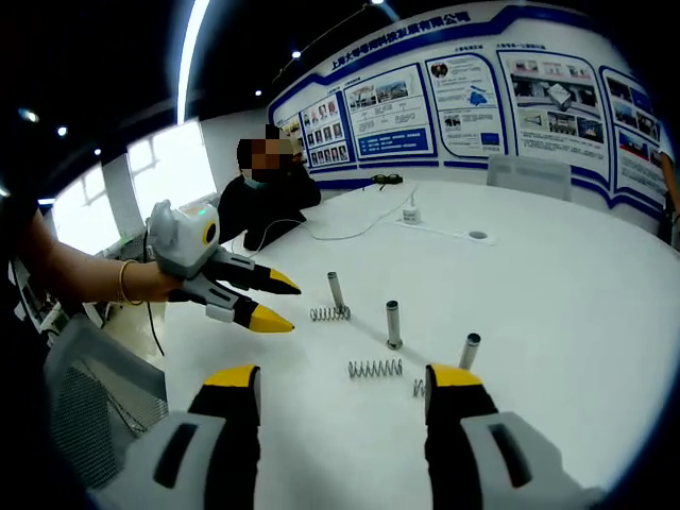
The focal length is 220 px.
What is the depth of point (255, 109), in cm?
388.7
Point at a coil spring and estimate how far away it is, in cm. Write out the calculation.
Location: (326, 312)
Endpoints: (310, 314), (349, 312)
Size in the image = √((349 − 310)² + (314 − 312)²) = 39 px
True size ≈ 5.3 cm
Depth = focal length × true size ÷ size in the image = 220 × 5.3 ÷ 39 = 29.9 cm
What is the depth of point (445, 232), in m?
0.452
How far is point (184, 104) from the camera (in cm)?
214.3
